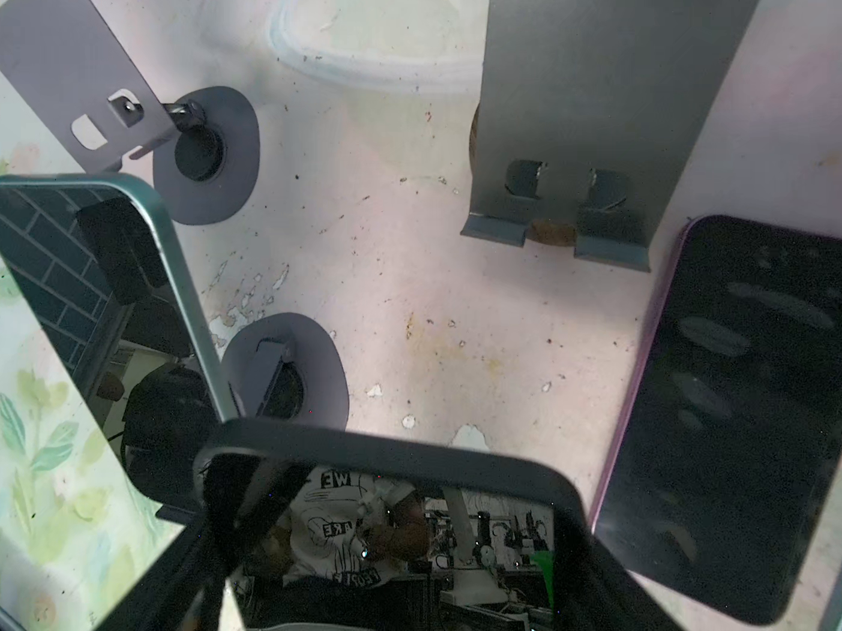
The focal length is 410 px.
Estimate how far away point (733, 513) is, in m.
0.167
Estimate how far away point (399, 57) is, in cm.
22.5
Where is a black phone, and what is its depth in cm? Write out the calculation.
Pixel: (772, 309)
Endpoints: (672, 588), (800, 232)
Size in the image = √((800 − 672)² + (588 − 232)²) = 378 px
Physical size ≈ 14.7 cm
Distance from the camera = focal length × physical size ÷ size in the image = 410 × 14.7 ÷ 378 = 15.9 cm
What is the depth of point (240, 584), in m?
0.077
